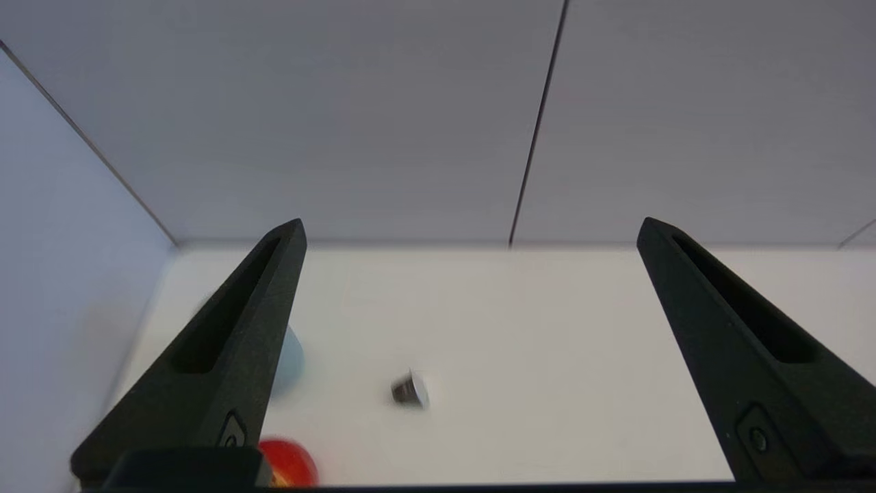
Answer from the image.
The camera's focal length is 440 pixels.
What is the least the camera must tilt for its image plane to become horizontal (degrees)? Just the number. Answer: 35
